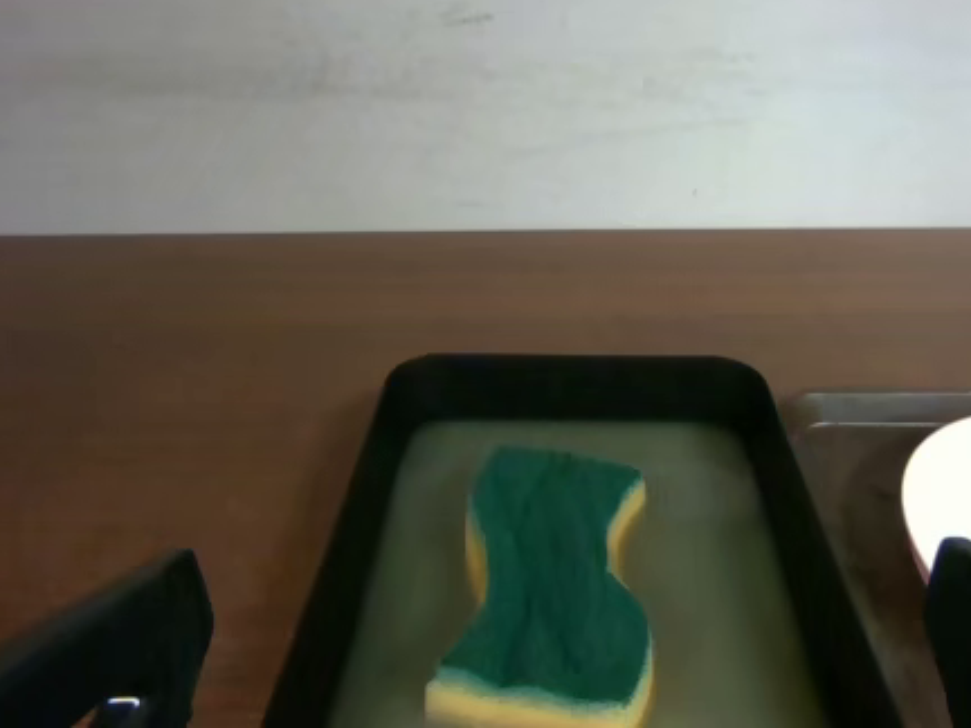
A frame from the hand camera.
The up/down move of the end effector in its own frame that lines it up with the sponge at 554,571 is 13 cm down.
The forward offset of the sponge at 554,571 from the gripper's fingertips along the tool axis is 13 cm.
